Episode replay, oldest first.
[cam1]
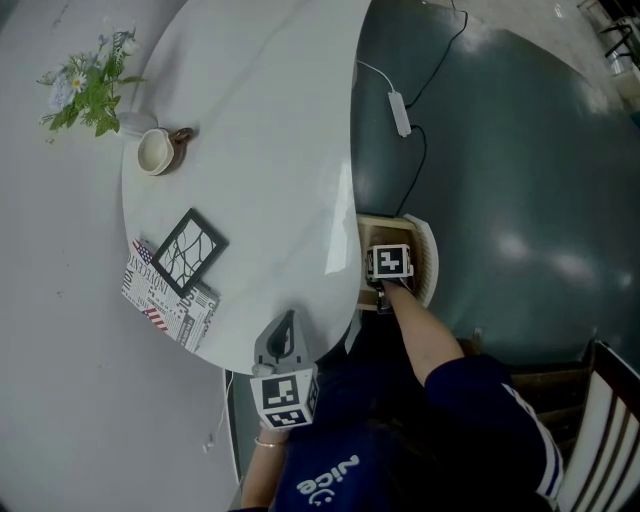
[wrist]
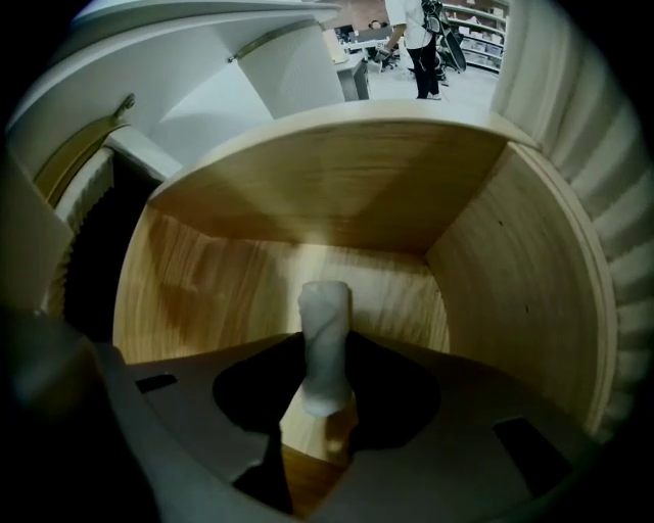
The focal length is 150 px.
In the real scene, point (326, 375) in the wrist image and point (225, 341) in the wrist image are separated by 12.0 centimeters, point to point.
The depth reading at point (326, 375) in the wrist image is 9.5 centimeters.
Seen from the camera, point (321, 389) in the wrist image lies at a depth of 9.4 centimeters.
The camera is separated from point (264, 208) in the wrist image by 9.2 centimeters.
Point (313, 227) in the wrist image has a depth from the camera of 10.4 centimeters.
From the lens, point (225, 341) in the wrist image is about 13.9 centimeters away.
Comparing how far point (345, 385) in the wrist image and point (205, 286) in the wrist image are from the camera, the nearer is point (345, 385) in the wrist image.
